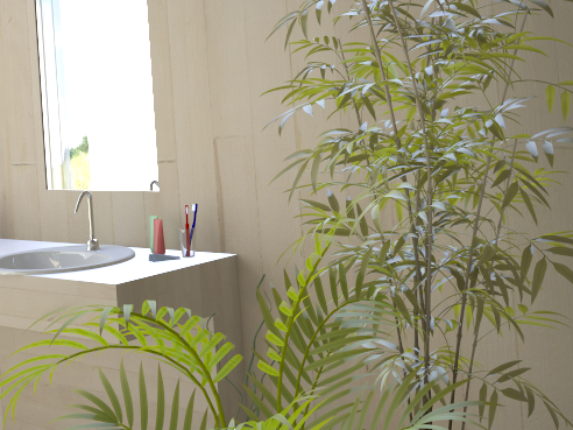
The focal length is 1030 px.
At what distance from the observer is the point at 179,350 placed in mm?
1872

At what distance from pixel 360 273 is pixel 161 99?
1.66 metres

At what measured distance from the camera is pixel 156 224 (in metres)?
3.54

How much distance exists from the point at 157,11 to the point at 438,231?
1691 mm

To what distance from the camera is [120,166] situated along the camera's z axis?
12.6ft

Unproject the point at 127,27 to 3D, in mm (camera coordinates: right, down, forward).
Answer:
(-583, -683, 3725)

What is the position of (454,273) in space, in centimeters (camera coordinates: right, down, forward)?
(40, 14, 249)

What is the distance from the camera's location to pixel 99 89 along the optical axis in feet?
12.7

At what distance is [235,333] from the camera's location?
352cm

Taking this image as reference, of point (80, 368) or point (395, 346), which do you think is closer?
point (395, 346)

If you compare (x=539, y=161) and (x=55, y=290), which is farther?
(x=55, y=290)

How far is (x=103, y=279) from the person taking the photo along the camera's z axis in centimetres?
322

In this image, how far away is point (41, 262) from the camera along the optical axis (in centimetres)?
382

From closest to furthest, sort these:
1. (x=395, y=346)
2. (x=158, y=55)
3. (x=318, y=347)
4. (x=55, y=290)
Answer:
(x=318, y=347)
(x=395, y=346)
(x=55, y=290)
(x=158, y=55)

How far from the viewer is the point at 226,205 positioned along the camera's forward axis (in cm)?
352

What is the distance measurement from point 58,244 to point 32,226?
0.70ft

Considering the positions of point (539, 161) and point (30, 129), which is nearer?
point (539, 161)

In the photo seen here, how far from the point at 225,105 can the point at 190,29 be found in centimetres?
30

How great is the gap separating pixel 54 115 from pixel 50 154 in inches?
6.1

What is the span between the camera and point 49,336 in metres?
4.01

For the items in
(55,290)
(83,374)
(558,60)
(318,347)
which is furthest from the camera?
(83,374)

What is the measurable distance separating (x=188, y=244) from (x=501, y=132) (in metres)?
1.52

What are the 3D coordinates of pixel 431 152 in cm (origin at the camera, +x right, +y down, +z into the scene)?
(31, -13, 221)
